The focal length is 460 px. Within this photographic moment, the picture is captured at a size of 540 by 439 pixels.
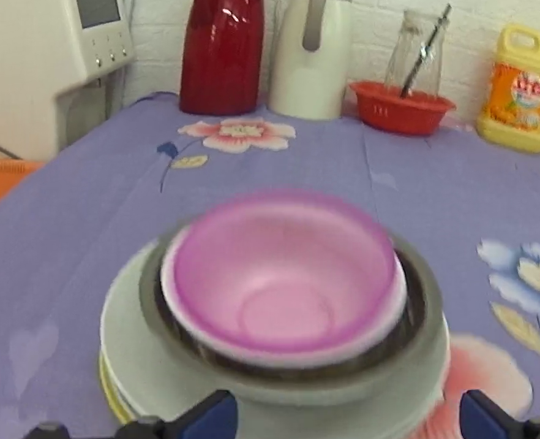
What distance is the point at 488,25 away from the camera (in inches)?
30.41

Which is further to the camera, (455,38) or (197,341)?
(455,38)

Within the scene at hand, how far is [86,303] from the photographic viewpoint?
0.936 feet

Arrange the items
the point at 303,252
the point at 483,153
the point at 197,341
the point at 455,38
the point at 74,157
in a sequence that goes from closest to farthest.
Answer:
the point at 197,341
the point at 303,252
the point at 74,157
the point at 483,153
the point at 455,38

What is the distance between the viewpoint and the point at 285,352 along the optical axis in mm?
164

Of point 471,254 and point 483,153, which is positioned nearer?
point 471,254

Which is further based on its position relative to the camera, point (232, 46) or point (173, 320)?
point (232, 46)

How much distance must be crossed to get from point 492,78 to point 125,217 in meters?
0.69

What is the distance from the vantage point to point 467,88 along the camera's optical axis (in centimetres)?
83.5

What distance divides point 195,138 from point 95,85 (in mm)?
302

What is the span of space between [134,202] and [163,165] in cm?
9.7

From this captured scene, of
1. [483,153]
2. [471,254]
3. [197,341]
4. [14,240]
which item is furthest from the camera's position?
[483,153]

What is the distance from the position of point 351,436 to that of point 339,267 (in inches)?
3.17

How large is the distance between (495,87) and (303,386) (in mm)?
769

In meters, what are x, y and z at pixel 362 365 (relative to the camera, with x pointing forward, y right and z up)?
(0.169, 0.035, -0.057)

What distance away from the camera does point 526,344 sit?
270mm

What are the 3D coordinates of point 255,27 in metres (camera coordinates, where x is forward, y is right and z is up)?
(0.715, -0.037, 0.319)

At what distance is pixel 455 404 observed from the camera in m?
0.22

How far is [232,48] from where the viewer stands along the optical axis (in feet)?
2.31

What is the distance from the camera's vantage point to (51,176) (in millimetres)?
466

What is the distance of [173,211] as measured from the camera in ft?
1.34

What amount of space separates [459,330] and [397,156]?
37.0 cm

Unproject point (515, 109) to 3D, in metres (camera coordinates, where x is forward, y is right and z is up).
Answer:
(0.732, 0.432, 0.216)
